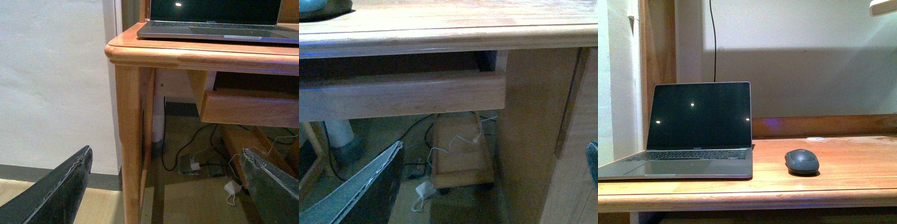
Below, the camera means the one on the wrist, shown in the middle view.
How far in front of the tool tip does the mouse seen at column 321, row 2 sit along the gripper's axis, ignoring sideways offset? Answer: 0.219 m
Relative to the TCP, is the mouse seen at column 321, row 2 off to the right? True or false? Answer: false
